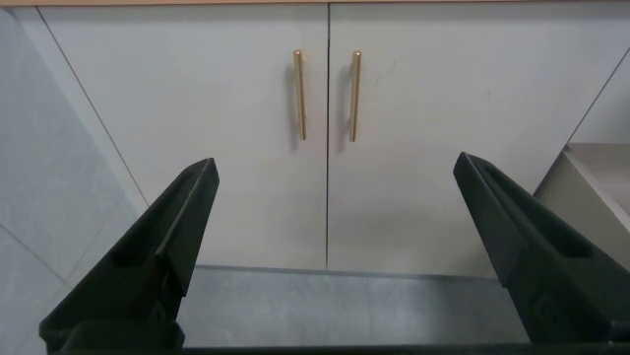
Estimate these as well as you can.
does the camera sit more than 30 in from point (109, 208)
=> No.
Compute the depth of point (409, 83) in camera coordinates.
=> Roughly 17.9 in.
Say which is nearer to the lens: point (176, 42) or point (449, 247).
=> Point (176, 42).
How much extra distance from the camera does point (331, 300) have compared with point (415, 203)?
=> Roughly 9.5 in.
Depth reading at point (267, 92)?
=> Roughly 18.9 in.
Judging from the image, how far is point (415, 203) from point (267, 92)?
=> Roughly 14.0 in.
